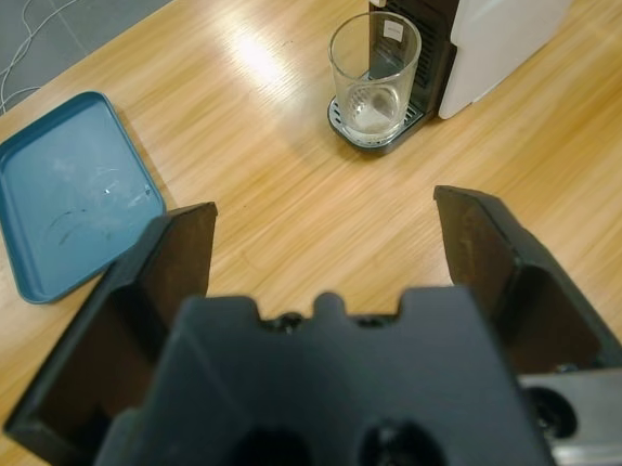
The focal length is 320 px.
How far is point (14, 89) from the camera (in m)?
1.636
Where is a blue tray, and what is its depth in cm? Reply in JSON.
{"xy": [76, 195], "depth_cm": 36.5}
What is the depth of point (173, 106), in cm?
39.7
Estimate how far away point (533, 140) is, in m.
0.328
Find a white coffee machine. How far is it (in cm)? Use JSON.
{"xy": [483, 4], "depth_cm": 22.6}
